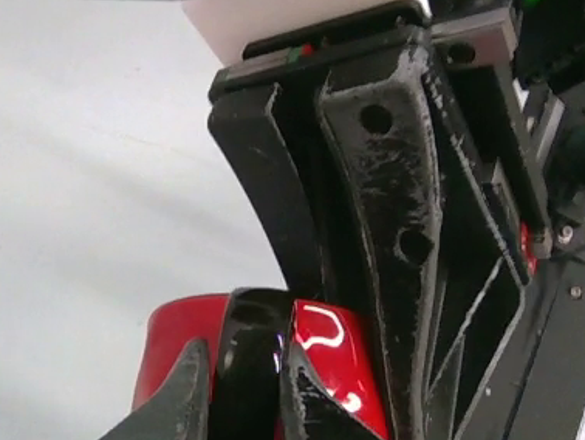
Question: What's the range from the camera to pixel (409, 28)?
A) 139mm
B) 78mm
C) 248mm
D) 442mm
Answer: A

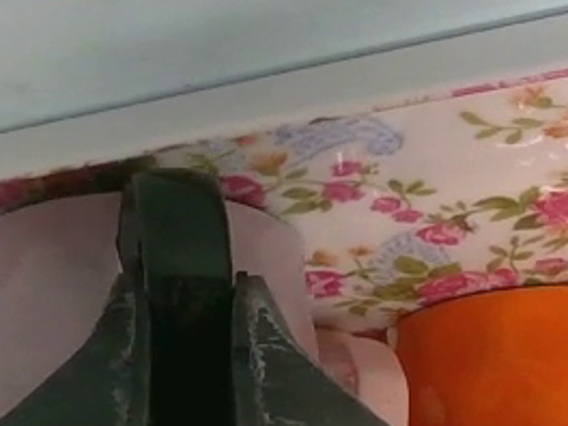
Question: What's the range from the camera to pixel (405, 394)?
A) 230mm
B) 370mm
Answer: A

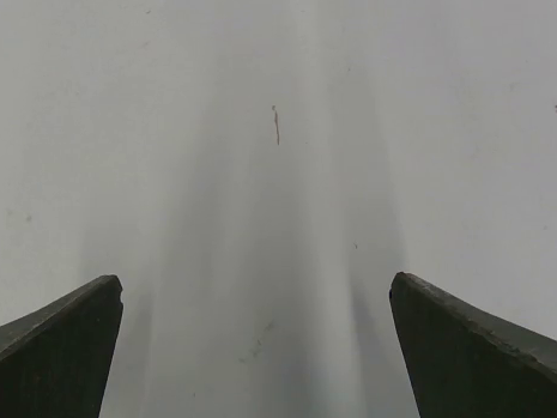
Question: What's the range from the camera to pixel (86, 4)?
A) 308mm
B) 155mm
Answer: A

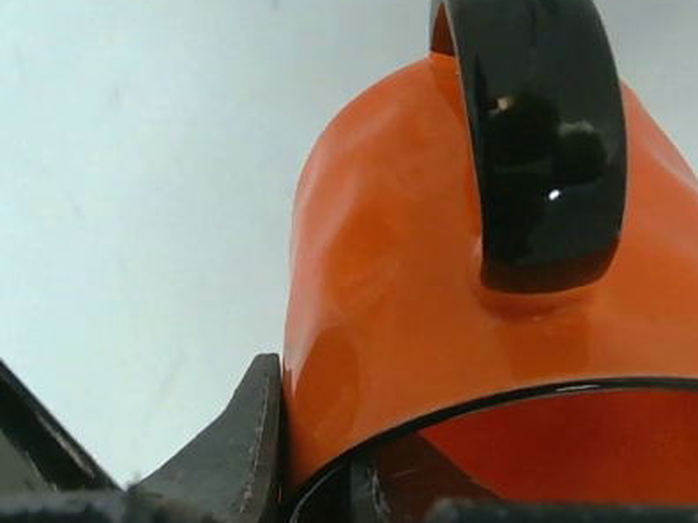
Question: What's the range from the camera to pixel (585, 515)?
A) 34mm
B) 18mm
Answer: A

